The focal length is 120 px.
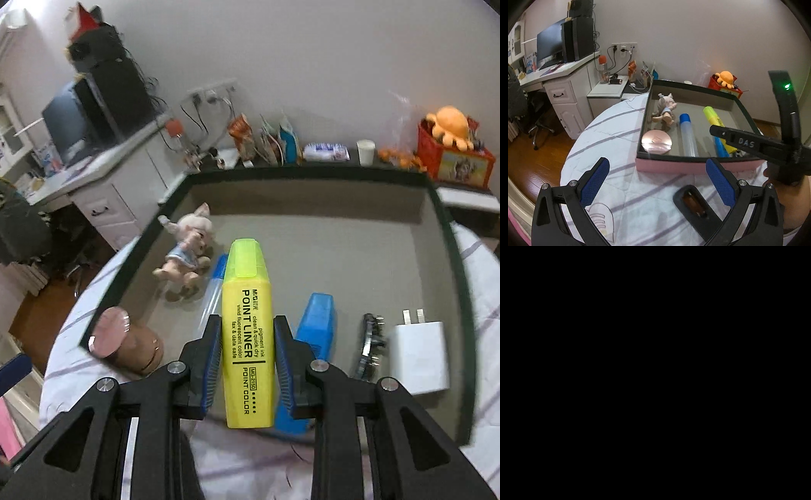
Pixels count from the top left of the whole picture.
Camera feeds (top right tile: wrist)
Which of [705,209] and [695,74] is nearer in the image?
[705,209]

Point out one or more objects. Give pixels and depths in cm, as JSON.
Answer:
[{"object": "yellow highlighter", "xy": [713, 118], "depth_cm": 19.2}, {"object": "blue cap", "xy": [684, 118], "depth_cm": 24.8}, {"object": "black remote control", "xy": [695, 206], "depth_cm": 13.9}, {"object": "round pink compact", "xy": [656, 142], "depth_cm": 16.8}, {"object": "pink-sided tray", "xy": [678, 166], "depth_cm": 16.6}]

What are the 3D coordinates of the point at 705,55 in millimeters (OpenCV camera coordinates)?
(470, -657, 901)

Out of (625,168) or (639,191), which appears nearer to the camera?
(639,191)

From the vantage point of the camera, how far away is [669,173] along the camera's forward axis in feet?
0.60

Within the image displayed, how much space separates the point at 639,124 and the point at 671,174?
129 mm

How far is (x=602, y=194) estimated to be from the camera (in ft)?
0.47

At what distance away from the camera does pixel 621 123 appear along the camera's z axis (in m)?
0.25

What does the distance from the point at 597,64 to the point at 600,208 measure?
1100mm

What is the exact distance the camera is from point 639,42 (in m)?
0.85

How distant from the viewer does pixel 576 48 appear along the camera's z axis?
564 mm

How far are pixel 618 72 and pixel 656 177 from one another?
1.12m

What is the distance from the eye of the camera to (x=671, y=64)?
99.1 centimetres

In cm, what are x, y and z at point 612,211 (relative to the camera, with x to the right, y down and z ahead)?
(-6.6, 12.8, 12.7)

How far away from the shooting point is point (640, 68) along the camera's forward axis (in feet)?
3.35

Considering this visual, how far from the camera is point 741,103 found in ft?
0.93

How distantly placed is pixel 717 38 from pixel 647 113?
1.11 metres

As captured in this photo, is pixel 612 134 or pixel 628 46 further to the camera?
pixel 628 46
